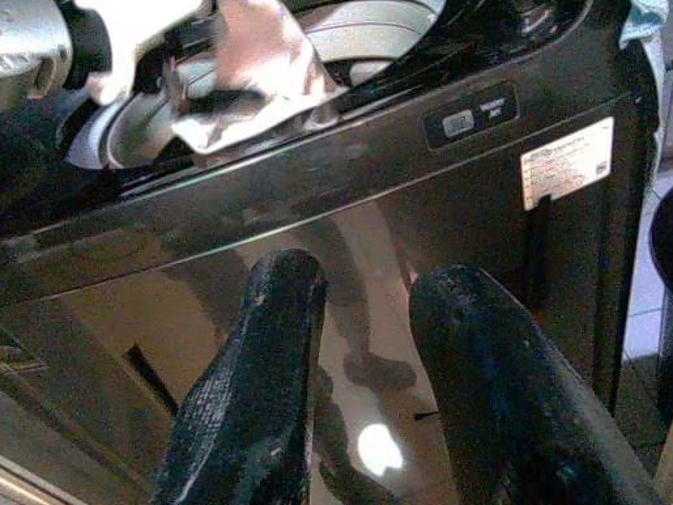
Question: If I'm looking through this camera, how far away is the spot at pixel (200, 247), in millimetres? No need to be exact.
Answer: About 343 mm from the camera.

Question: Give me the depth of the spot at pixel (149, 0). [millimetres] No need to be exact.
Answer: Estimated at 288 mm.

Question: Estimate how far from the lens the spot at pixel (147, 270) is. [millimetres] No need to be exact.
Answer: I'd say 354 mm.

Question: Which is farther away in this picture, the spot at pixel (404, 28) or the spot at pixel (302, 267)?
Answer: The spot at pixel (404, 28) is more distant.

